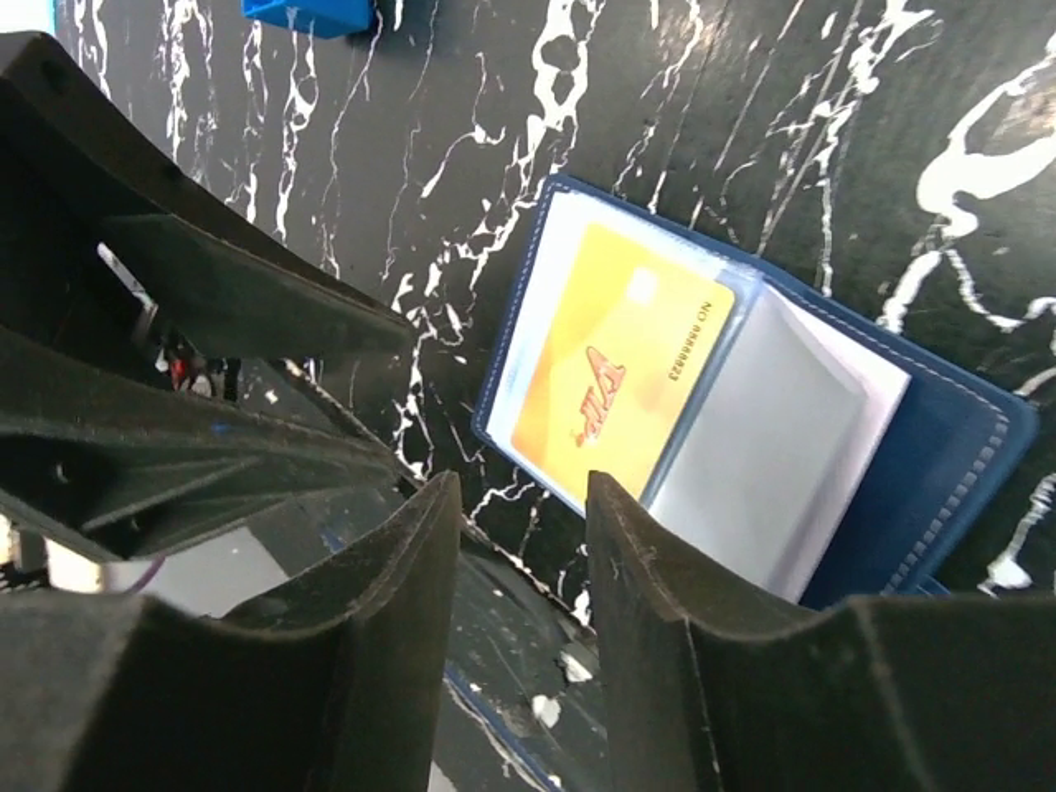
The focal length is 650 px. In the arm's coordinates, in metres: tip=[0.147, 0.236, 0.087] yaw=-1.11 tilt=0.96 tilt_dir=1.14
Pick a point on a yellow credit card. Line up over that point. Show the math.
Yellow credit card: pixel (639, 320)
Spot straight below the gripper: (663, 441)
Error right in the picture ≈ -0.009 m
Error up in the picture ≈ 0.036 m
Picture right, in the arm's axes = (cos(yaw), sin(yaw)) = (cos(-1.11), sin(-1.11)) = (0.445, -0.896)
Picture up, in the arm's axes = (-sin(yaw), cos(yaw)) = (0.896, 0.445)
Move = error right × picture right + error up × picture up = -0.009 × (0.445, -0.896) + 0.036 × (0.896, 0.445) = (0.028, 0.024) m
New position = tip + move = (0.147, 0.236) + (0.028, 0.024) = (0.175, 0.260) m
Length of the move = √(0.028² + 0.024²) = 0.037 m
Already lined up (within 0.02 m)? 0.037 ≥ 0.02, so no
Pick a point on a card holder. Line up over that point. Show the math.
Card holder: pixel (959, 436)
Spot straight below the gripper: (663, 441)
Error right in the picture ≈ 0.073 m
Error up in the picture ≈ 0.010 m
Picture right, in the arm's axes = (cos(yaw), sin(yaw)) = (cos(-1.11), sin(-1.11)) = (0.445, -0.896)
Picture up, in the arm's axes = (-sin(yaw), cos(yaw)) = (0.896, 0.445)
Move = error right × picture right + error up × picture up = 0.073 × (0.445, -0.896) + 0.010 × (0.896, 0.445) = (0.041, -0.061) m
New position = tip + move = (0.147, 0.236) + (0.041, -0.061) = (0.188, 0.175) m
Length of the move = √(0.041² + (-0.061)²) = 0.073 m
Already lined up (within 0.02 m)? 0.073 ≥ 0.02, so no
